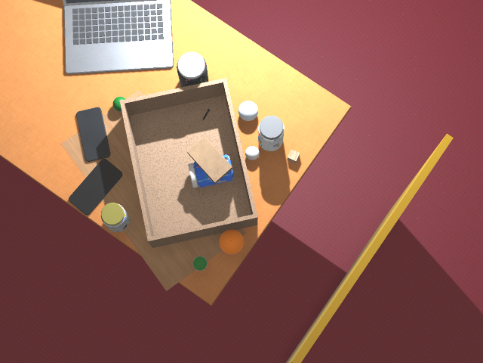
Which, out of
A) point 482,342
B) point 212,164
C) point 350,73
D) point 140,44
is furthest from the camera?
point 350,73

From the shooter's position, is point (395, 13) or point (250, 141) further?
point (395, 13)

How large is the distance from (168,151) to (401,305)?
1202 mm

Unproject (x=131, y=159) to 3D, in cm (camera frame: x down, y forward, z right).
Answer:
(-6.0, 261.4, -29.8)

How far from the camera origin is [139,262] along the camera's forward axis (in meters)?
3.522

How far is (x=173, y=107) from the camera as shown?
2.767 m

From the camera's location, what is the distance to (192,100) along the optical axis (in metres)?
2.759

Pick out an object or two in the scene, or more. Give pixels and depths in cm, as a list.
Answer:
- box [210,159]: 263.2 cm

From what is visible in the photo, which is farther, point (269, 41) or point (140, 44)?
point (269, 41)

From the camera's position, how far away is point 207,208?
8.865 ft

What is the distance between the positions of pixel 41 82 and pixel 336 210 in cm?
126.7

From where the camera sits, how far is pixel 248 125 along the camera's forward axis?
2.757 metres

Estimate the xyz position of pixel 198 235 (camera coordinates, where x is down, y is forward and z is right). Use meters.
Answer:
(0.148, 2.647, -0.119)

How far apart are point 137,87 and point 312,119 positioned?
51.1 centimetres

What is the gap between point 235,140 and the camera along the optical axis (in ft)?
8.725

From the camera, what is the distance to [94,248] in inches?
139.19

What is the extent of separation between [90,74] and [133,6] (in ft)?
0.784

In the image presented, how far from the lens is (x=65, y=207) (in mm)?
3570
